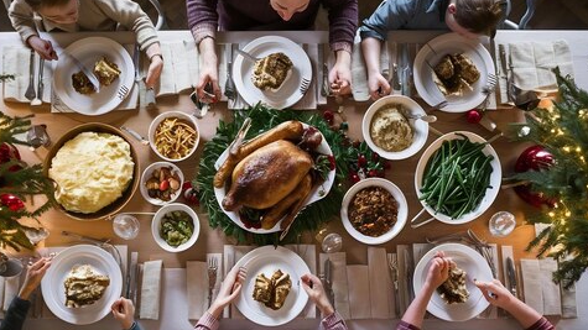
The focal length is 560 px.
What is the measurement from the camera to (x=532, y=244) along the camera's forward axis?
1.79 m

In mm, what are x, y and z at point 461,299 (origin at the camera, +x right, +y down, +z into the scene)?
(555, 449, 1868)

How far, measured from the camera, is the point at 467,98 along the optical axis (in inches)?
79.2

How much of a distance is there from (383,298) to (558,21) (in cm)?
223

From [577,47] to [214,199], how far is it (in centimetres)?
144

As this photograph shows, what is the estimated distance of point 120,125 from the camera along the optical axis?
6.49 ft

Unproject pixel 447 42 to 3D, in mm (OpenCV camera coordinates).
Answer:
(550, -439, 2044)

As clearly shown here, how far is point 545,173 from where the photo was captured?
5.63 ft

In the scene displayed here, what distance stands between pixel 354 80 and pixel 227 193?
0.64 meters

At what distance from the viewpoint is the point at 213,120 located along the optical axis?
1991mm

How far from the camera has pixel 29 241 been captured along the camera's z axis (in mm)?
1684

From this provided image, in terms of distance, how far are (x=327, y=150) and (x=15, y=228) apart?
0.98m

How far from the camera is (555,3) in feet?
10.8

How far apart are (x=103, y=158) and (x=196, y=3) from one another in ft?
2.28

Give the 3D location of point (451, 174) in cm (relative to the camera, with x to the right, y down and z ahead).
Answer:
(53, 3, 189)

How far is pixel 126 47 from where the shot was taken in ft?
6.62

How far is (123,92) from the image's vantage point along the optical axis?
195 centimetres

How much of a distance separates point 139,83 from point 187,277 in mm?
715
